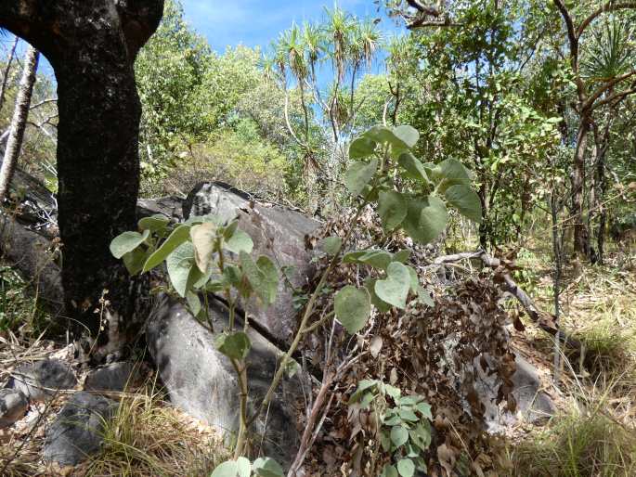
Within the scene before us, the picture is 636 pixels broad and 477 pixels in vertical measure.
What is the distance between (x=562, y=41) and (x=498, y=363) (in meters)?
4.48

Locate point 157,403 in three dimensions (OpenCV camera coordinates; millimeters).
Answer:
(-842, 864, 2201)

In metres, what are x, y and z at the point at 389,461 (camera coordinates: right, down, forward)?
(0.19, 0.61, 1.14)

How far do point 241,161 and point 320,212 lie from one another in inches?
307

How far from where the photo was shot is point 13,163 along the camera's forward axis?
9.59ft

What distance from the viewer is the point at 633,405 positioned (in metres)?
2.47

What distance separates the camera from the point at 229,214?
2748 mm

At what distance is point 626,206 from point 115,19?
7016mm

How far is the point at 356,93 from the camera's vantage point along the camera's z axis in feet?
78.8

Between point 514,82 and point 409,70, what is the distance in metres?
1.59

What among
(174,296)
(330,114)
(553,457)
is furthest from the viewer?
(330,114)

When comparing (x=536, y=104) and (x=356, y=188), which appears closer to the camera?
(x=356, y=188)

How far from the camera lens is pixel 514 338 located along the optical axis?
3.23m

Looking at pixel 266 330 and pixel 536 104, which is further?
pixel 536 104

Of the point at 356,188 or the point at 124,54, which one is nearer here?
the point at 356,188

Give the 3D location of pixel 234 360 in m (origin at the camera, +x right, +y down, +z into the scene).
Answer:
(-0.14, 0.21, 0.72)

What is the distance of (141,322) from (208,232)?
223cm

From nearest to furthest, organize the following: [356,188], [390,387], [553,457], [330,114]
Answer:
[356,188] < [390,387] < [553,457] < [330,114]

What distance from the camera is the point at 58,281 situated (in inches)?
110

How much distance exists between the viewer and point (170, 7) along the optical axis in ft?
53.4

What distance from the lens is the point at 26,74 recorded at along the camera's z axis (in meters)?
2.90

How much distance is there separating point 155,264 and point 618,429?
2.37 meters

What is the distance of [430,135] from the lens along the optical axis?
426 centimetres
